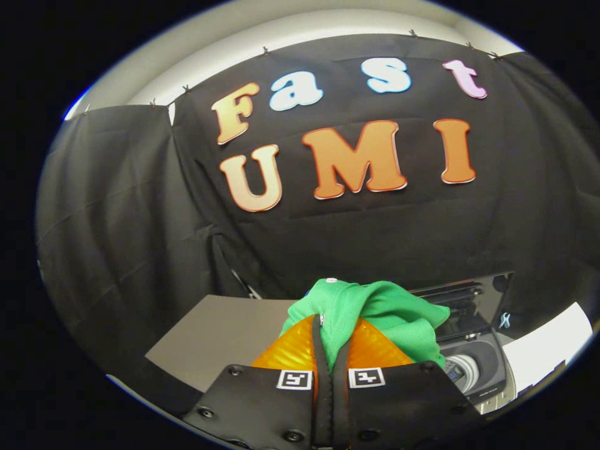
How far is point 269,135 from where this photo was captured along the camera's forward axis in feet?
2.799

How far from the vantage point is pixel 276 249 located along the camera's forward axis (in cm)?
109.5

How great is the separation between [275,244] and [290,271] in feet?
0.667

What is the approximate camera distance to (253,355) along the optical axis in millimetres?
306

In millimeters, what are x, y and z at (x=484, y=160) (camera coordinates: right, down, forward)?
(771, -343, 569)

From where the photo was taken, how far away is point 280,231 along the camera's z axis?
1030 mm

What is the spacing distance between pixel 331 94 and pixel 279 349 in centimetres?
95.3

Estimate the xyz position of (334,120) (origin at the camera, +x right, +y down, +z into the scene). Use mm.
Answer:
(124, -504, 744)

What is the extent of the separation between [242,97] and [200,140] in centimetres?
36.3

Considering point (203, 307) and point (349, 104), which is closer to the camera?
point (203, 307)

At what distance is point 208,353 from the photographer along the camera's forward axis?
320 mm

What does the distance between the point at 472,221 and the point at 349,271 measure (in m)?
0.673

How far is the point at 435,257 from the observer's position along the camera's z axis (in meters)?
0.800

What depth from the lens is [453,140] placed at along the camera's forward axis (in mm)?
601

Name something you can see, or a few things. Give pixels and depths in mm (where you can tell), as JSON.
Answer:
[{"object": "grey table", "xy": [213, 337], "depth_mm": 369}, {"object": "bright green garment", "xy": [382, 312], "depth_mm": 116}, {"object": "washing machine", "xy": [479, 369]}]

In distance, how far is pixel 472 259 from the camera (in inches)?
28.76

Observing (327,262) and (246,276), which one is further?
(246,276)

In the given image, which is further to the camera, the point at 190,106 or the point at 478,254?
the point at 190,106
